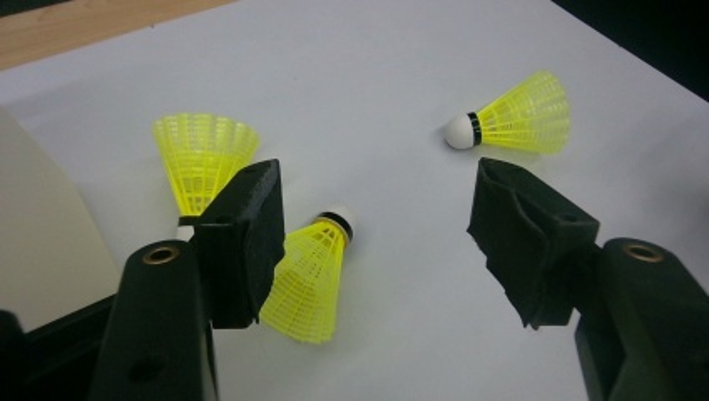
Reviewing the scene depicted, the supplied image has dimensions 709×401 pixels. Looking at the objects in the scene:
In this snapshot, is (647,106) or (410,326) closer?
(410,326)

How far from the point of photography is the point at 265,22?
0.345m

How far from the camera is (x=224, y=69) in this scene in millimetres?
307

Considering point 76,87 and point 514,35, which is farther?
point 514,35

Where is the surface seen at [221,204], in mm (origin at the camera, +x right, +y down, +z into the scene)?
(-31, 1, 84)

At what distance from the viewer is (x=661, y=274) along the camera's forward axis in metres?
0.065

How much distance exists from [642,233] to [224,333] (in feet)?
1.006

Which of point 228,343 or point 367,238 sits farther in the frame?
point 367,238

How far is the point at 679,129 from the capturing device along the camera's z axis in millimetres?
341

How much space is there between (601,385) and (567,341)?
0.196m

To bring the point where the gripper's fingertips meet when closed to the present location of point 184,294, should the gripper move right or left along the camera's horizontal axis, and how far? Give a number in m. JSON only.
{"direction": "left", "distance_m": 0.034}

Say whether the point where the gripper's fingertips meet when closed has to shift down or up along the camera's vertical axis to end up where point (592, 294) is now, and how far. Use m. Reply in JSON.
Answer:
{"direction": "down", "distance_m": 0.023}

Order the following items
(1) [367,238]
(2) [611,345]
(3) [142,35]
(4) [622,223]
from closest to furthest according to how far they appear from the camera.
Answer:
(2) [611,345] < (1) [367,238] < (4) [622,223] < (3) [142,35]

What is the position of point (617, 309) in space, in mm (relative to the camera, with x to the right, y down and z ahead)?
(45, 19, 62)

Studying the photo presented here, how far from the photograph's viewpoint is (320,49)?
1.097 feet

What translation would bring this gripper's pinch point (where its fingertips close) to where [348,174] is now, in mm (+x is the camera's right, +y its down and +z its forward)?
(-9, -15, 162)

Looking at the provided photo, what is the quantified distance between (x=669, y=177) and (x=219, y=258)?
378 millimetres

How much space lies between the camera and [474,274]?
9.53 inches

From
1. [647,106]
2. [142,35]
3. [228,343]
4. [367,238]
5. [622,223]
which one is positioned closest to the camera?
[228,343]

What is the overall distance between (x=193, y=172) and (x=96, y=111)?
12.9cm

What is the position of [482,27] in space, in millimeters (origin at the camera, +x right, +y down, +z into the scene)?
(136, -184, 384)

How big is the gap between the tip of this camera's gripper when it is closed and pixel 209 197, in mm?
138

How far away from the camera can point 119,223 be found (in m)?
0.230

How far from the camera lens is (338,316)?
219 mm

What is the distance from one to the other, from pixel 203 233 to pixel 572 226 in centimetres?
7.5

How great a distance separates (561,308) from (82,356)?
96 millimetres

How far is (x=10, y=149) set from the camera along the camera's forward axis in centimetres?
24.5
